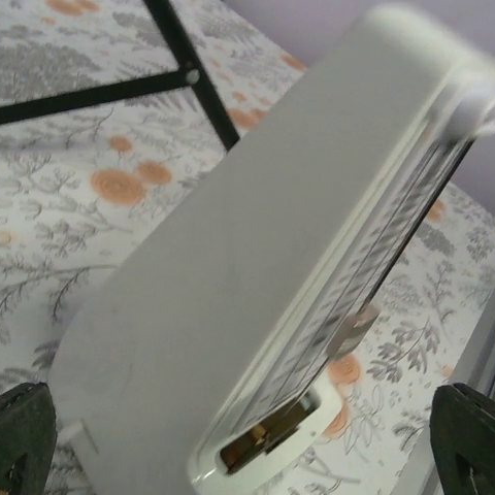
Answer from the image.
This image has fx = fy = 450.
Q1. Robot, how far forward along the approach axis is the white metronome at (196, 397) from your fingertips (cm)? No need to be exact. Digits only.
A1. 3

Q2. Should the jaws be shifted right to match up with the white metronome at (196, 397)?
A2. nope

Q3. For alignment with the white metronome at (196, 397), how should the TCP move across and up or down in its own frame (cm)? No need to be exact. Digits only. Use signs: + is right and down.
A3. (-1, 3)

